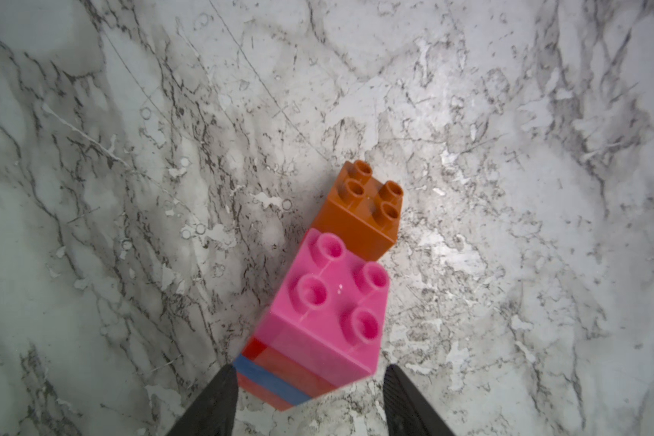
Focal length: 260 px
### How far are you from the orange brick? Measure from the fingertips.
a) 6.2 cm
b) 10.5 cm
a

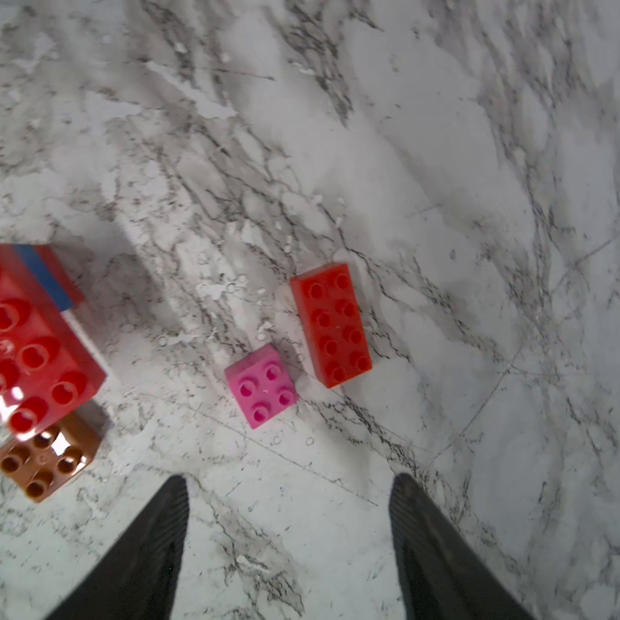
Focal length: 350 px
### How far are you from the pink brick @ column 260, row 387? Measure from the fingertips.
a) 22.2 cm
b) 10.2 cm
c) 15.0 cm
b

